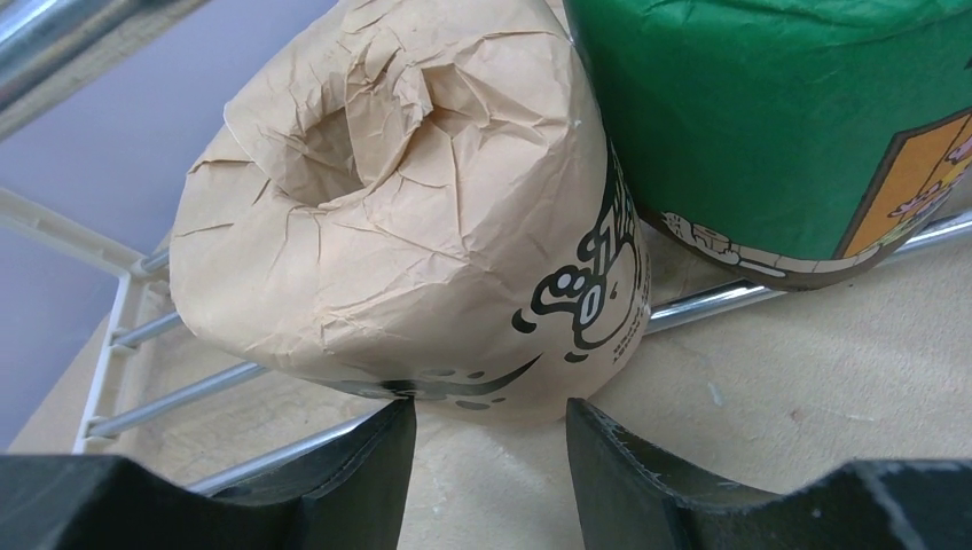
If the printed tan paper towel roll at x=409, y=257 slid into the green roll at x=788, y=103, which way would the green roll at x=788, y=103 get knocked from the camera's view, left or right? right
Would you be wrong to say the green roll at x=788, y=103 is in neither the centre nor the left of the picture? no
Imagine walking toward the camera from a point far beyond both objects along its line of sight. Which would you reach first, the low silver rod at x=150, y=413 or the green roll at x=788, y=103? the low silver rod
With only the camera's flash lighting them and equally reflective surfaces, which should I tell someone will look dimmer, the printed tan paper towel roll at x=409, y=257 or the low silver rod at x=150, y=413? the low silver rod
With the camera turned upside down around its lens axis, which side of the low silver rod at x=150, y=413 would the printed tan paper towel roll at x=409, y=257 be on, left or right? left
